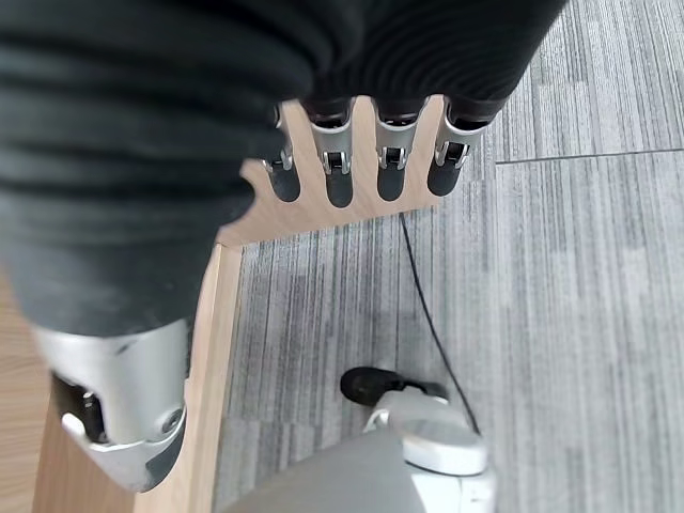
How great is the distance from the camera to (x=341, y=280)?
0.629 meters

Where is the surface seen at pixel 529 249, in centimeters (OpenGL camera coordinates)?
(34.0, 3.9, -56.0)

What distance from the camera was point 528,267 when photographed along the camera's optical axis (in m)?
0.555

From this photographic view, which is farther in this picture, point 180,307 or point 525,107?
point 525,107

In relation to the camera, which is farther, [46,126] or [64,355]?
[64,355]

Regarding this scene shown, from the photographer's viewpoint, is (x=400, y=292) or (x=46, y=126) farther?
(x=400, y=292)

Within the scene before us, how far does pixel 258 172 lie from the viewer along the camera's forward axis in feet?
1.395

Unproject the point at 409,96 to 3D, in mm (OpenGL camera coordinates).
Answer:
(20, 41, -79)

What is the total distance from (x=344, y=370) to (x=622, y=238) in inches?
19.58

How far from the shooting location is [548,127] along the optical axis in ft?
1.920

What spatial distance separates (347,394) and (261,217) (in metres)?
0.331

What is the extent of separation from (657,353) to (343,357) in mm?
473

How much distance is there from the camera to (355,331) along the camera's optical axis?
602 millimetres

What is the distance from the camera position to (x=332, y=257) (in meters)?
0.643

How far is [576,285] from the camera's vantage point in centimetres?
53.4

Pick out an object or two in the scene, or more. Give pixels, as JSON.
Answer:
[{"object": "floor", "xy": [556, 268]}]

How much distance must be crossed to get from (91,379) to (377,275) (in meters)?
0.565

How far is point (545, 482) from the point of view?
1.607 ft
